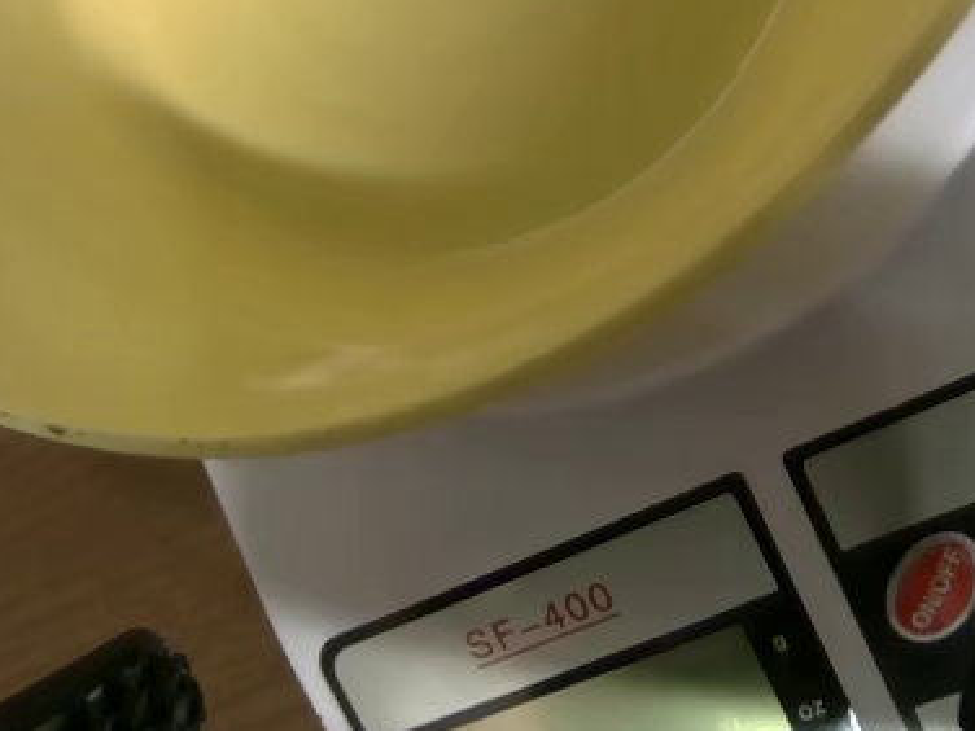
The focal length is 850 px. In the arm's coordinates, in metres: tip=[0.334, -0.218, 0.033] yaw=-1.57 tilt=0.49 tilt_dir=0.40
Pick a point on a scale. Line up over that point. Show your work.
Scale: at (626, 605)
Spot straight below the gripper: (601, 618)
Error right in the image ≈ 0.003 m
Error up in the image ≈ 0.002 m
Image right, in the arm's axes = (cos(yaw), sin(yaw)) = (cos(-1.57), sin(-1.57)) = (0.001, -1.000)
Image up, in the arm's axes = (-sin(yaw), cos(yaw)) = (1.000, 0.001)
Move = error right · image right + error up · image up = 0.003 · (0.001, -1.000) + 0.002 · (1.000, 0.001) = (0.002, -0.003) m
Target = tip + move = (0.334, -0.218) + (0.002, -0.003) = (0.336, -0.221) m
Distance to move = √(0.002² + (-0.003)²) = 0.004 m
Lined up before the move (within 0.02 m)? 0.004 < 0.02, so yes
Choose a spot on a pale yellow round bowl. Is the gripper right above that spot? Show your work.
Pale yellow round bowl: at (221, 177)
Spot straight below the gripper: (601, 618)
Error right in the image ≈ -0.043 m
Error up in the image ≈ 0.057 m
Image right, in the arm's axes = (cos(yaw), sin(yaw)) = (cos(-1.57), sin(-1.57)) = (0.001, -1.000)
Image up, in the arm's axes = (-sin(yaw), cos(yaw)) = (1.000, 0.001)
Move = error right · image right + error up · image up = -0.043 · (0.001, -1.000) + 0.057 · (1.000, 0.001) = (0.057, 0.043) m
Target = tip + move = (0.334, -0.218) + (0.057, 0.043) = (0.391, -0.175) m
Distance to move = √(0.057² + 0.043²) = 0.071 m
Lined up (within 0.02 m)? 0.071 ≥ 0.02, so no
